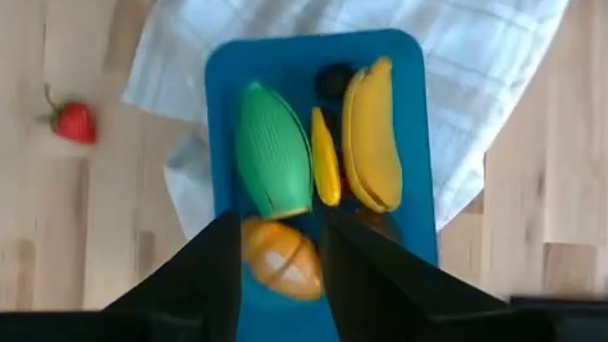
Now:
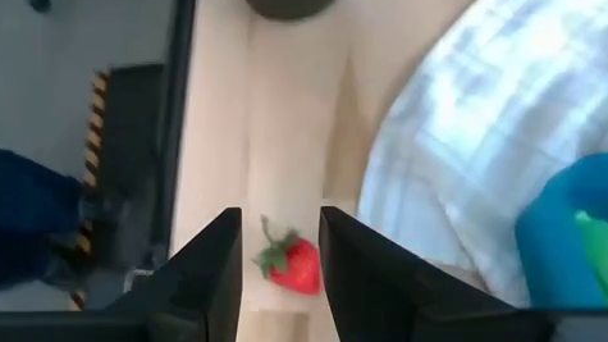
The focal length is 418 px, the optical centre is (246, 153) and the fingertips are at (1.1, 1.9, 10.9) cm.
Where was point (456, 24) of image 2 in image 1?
out of view
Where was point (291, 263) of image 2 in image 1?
[62, 120]
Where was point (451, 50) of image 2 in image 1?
out of view
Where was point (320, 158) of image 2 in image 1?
[104, 37]
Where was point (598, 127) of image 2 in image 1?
[309, 15]
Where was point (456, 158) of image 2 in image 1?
[198, 39]
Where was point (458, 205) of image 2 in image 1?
[194, 77]
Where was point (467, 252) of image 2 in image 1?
[198, 113]
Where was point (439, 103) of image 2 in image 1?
out of view
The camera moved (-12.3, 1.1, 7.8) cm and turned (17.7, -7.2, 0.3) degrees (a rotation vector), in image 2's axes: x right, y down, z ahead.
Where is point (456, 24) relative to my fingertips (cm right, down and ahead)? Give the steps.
Match in image 1: out of view, so can't triangulate
Depth by eye ≈ 29.2 cm
Right of the camera ≈ 14.8 cm
Down from the camera ≈ -9.1 cm
Offset = (right, down, depth) - fingertips = (14.8, -9.1, 29.2) - (1.1, 1.9, 10.9) = (13.7, -11.0, 18.3) cm
Would the fingertips close on that exact spot? no
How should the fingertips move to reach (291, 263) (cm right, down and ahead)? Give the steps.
Match in image 1: (62, 120)
Lens distortion: small
Corrected for the turn = (62, 120) rotated by (-17.7, 7.2, -0.3) degrees = (119, 250)
Parallax in x = 119 - 291 = -172 px
Pixels from centre = 119 - 246 = -127 px
Depth = (focal length · move right - pixels from centre · move ahead) / parallax = (418 · (-12.3) - (-127) · 7.8) / (-172) = (-5141.4 - (-990.6)) / (-172) = -4150.8 / (-172) = 24.1 cm
Right of the camera = (x - centre x) · depth / focal length = (291 - 246) · 24.1 / 418 = 2.6 cm
Down from the camera = (y - centre y) · depth / focal length = (263 - 153) · 24.1 / 418 = 6.3 cm
Offset = (right, down, depth) - fingertips = (2.6, 6.3, 24.1) - (1.1, 1.9, 10.9) = (1.5, 4.4, 13.2) cm
Would the fingertips close on that exact spot? no
